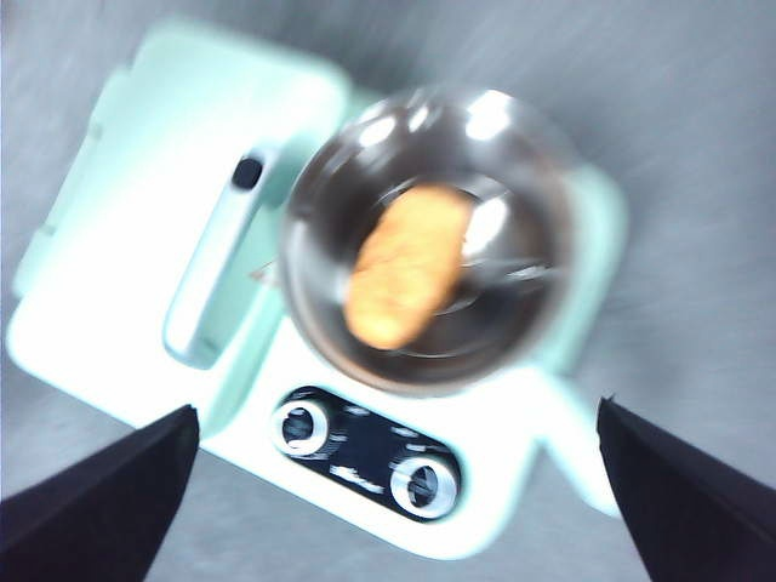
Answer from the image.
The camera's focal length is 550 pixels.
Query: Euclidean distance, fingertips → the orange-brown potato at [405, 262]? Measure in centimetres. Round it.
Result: Approximately 16 centimetres
